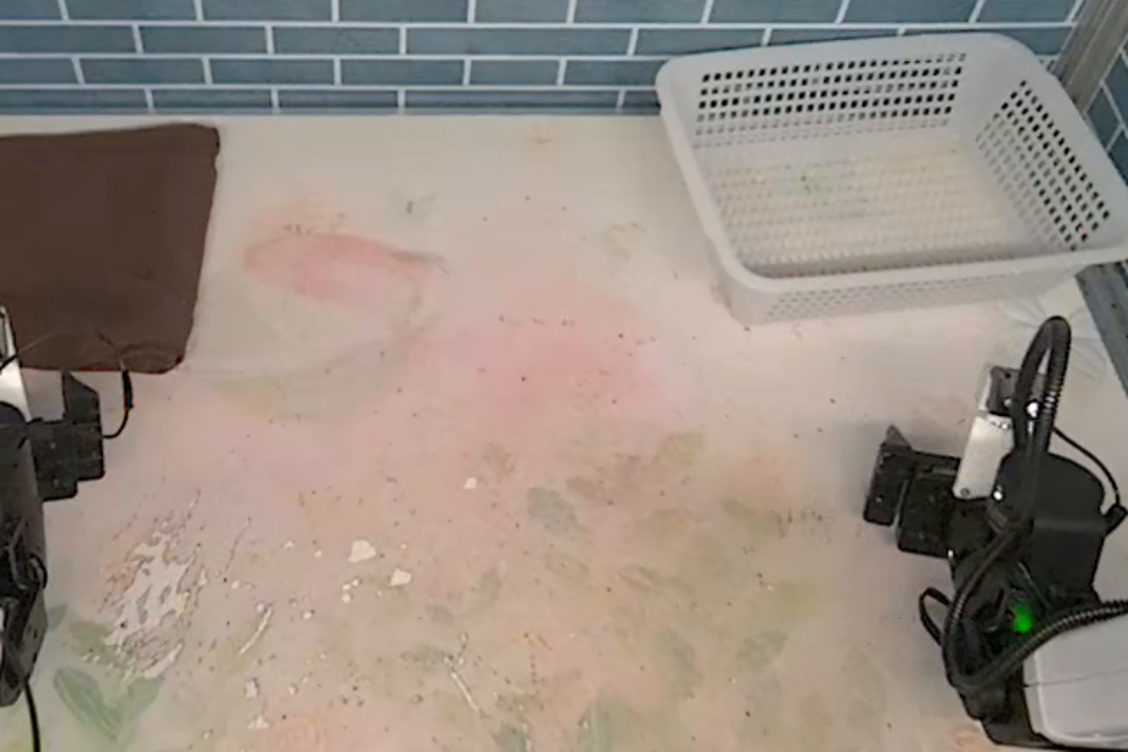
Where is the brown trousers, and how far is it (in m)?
(95, 245), 1.119 m
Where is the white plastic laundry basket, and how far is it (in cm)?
(822, 177), 118.8 cm
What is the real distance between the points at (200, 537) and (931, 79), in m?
0.767
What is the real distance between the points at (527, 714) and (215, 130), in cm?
59.1
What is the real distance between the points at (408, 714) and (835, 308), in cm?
46.9
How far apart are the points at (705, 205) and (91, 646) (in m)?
0.575
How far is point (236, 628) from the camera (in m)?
0.913
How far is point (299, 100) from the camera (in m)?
1.266
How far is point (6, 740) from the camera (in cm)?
86.9
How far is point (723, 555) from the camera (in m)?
0.953
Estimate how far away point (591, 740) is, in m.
0.866
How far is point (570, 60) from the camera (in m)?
1.229
